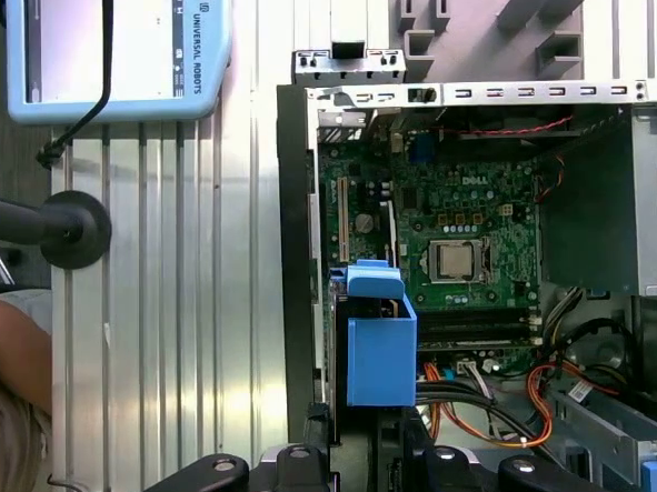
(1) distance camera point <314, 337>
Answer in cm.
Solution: 30.2
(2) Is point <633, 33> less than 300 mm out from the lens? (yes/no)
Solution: no
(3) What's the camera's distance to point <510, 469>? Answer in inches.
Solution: 4.0
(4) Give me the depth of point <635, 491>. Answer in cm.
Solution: 31.1
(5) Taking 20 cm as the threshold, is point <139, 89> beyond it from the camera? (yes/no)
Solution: yes
